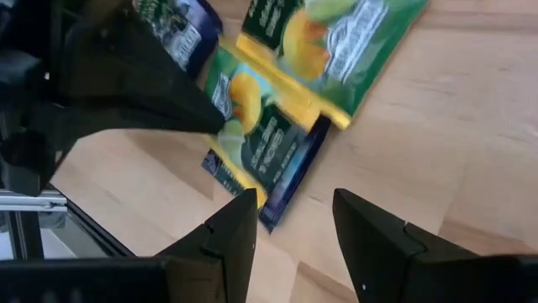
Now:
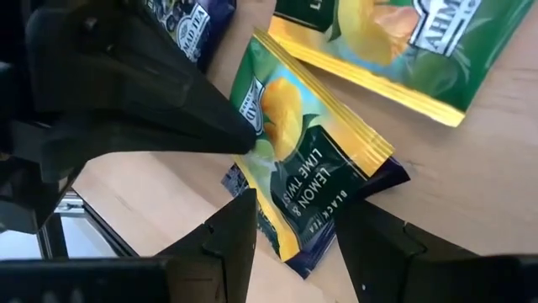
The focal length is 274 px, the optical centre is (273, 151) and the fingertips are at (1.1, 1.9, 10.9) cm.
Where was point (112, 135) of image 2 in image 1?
[112, 116]
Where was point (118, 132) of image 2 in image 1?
[117, 113]
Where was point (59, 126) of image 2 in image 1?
[70, 108]
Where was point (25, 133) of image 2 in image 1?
[42, 112]
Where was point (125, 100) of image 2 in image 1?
[125, 89]
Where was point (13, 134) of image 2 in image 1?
[32, 113]
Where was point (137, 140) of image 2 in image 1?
[131, 120]
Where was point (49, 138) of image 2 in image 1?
[60, 116]
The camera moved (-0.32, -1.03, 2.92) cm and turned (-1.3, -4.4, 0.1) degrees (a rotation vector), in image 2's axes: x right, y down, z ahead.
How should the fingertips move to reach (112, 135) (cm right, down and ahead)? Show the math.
In image 1: (112, 116)
Lens distortion: small
With the camera's turn undone = (112, 116) rotated by (1.3, 4.4, -0.1) degrees = (139, 111)
Shift in x = 139 − 112 = 27 px
Pixels from centre = 139 − 273 = -134 px
Depth = (focal length × move right − pixels from centre × move ahead) ÷ shift = (274 × (-0.32) − (-134) × 2.92) ÷ 27 = (-87.68 − (-391.28)) ÷ 27 = 303.6 ÷ 27 = 11.2 cm
Right of the camera = (x − centre x) × depth ÷ focal length = (112 − 273) × 11.2 ÷ 274 = -6.6 cm
Down from the camera = (y − centre y) × depth ÷ focal length = (135 − 151) × 11.2 ÷ 274 = -0.7 cm
From the fingertips = (right, down, depth) − fingertips = (-6.6, -0.7, 11.2) − (1.1, 1.9, 10.9) = (-7.7, -2.6, 0.3) cm
Between the fingers? no
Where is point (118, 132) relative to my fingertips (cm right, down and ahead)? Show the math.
In image 1: (117, 113)
Lens distortion: small
With the camera's turn undone = (117, 113) rotated by (1.3, 4.4, -0.1) degrees = (143, 109)
Shift in x = 143 − 118 = 25 px
Pixels from centre = 143 − 273 = -130 px
Depth = (focal length × move right − pixels from centre × move ahead) ÷ shift = (274 × (-0.32) − (-130) × 2.92) ÷ 25 = (-87.68 − (-379.6)) ÷ 25 = 291.92 ÷ 25 = 11.7 cm
Right of the camera = (x − centre x) × depth ÷ focal length = (118 − 273) × 11.7 ÷ 274 = -6.6 cm
Down from the camera = (y − centre y) × depth ÷ focal length = (132 − 151) × 11.7 ÷ 274 = -0.8 cm
From the fingertips = (right, down, depth) − fingertips = (-6.6, -0.8, 11.7) − (1.1, 1.9, 10.9) = (-7.7, -2.7, 0.8) cm
Between the fingers? no
